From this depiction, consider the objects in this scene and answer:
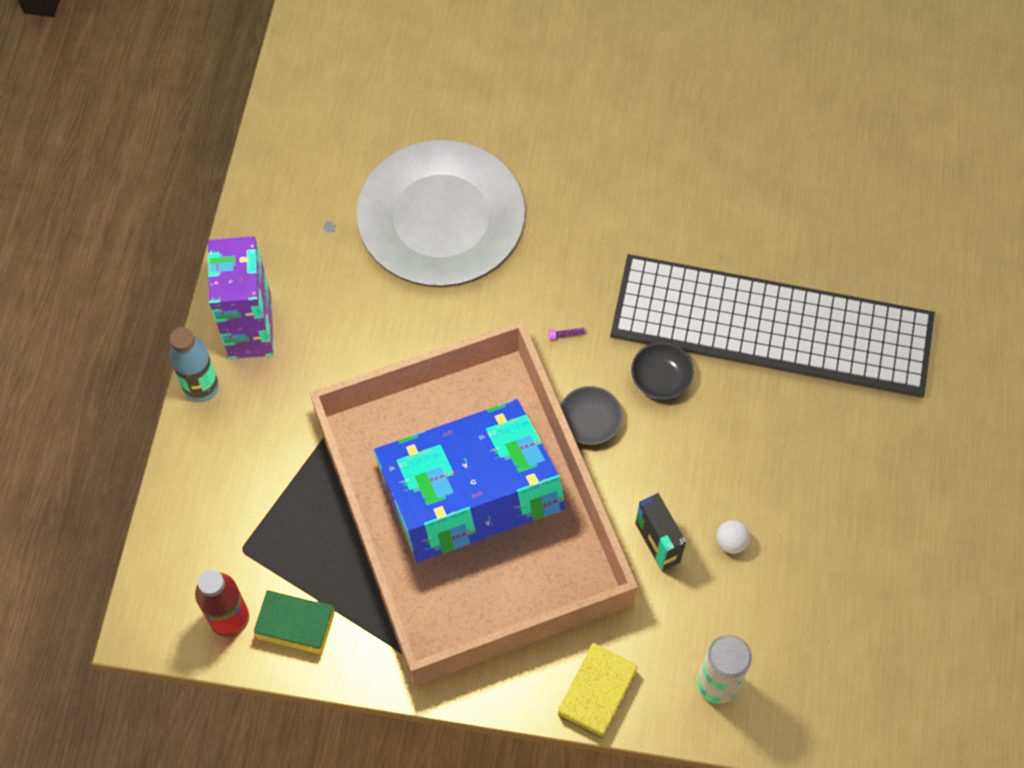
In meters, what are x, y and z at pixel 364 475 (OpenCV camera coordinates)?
(-0.196, 0.122, 2.213)

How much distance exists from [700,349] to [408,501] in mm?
475

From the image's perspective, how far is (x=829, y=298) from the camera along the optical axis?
2.31 m

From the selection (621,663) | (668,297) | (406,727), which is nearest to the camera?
(621,663)

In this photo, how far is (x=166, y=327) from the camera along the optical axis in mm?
3202

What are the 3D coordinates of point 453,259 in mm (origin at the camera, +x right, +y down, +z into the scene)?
(-83, -176, 2346)

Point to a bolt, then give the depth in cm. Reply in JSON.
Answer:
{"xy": [565, 332], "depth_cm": 229.3}

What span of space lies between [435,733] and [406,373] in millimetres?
900

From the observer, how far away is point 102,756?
9.374 ft

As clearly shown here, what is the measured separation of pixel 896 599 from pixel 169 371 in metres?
1.56

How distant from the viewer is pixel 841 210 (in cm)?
238.7

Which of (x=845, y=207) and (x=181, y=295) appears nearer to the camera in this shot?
(x=845, y=207)

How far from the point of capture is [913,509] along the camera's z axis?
7.205ft

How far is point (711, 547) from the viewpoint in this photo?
217.4 centimetres

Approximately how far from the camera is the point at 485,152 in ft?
7.90

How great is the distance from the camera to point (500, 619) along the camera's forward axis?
2130 mm

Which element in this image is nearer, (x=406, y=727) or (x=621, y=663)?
(x=621, y=663)

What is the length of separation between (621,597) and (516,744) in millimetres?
864
